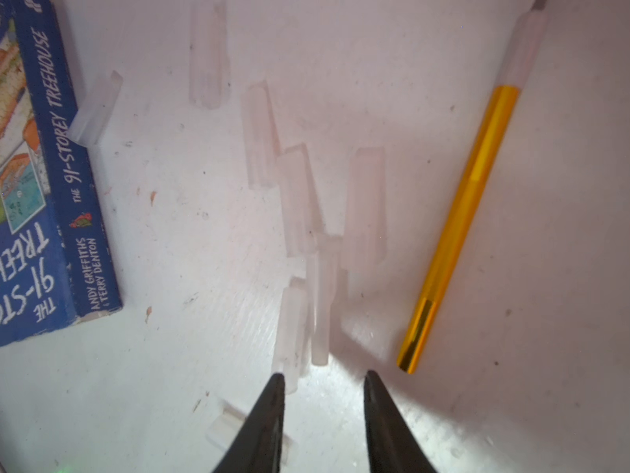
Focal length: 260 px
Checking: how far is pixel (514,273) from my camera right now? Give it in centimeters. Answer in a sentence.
Looking through the camera, pixel (514,273) is about 8.8 centimetres away.
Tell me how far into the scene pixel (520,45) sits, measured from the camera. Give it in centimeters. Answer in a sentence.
Pixel (520,45) has a depth from the camera of 8.4 centimetres.
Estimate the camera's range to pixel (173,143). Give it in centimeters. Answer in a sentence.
The estimated depth of pixel (173,143) from the camera is 14.6 centimetres.
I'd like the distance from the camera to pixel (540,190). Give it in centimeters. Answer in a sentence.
The camera depth at pixel (540,190) is 8.3 centimetres.
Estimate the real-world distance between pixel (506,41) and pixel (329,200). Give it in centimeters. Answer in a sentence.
Pixel (329,200) lies at a distance from pixel (506,41) of about 7.9 centimetres.
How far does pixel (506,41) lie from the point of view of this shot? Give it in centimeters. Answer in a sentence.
The camera is separated from pixel (506,41) by 8.5 centimetres.
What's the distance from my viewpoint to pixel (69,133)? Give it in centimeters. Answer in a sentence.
The distance between the lens and pixel (69,133) is 17.1 centimetres.
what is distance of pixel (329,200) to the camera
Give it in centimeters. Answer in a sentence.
The depth of pixel (329,200) is 11.2 centimetres.
